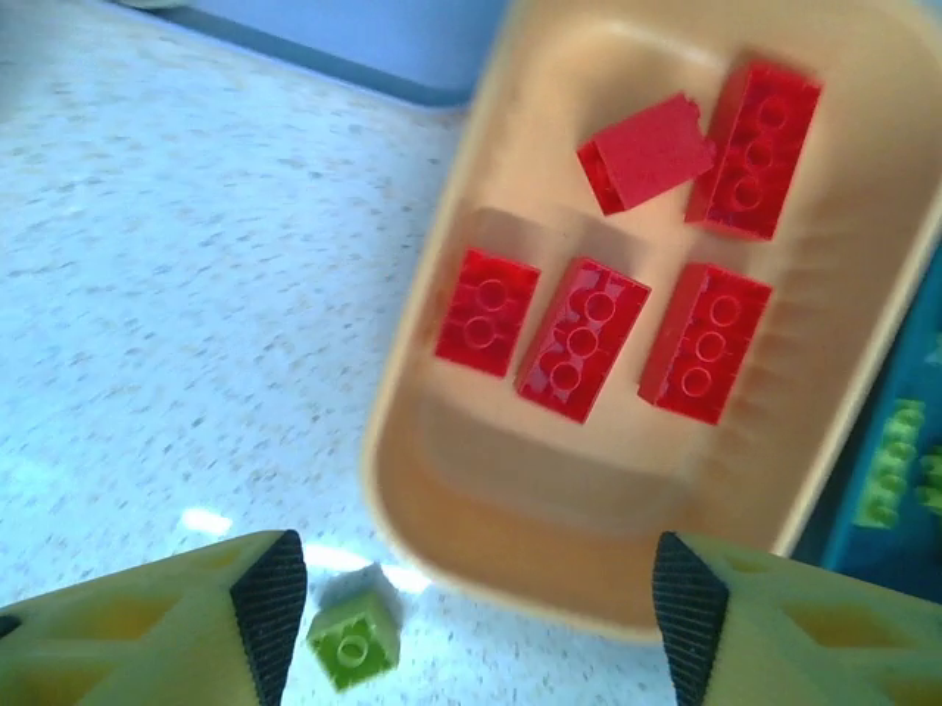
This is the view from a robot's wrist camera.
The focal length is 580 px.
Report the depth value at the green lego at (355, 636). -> The camera is separated from the green lego at (355, 636) by 26.1 cm.
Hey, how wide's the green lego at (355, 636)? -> The green lego at (355, 636) has a width of 3.7 cm.
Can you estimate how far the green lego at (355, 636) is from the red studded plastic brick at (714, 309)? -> distance from the red studded plastic brick at (714, 309) to the green lego at (355, 636) is roughly 21.6 cm
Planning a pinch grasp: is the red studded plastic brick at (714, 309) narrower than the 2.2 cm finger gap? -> nope
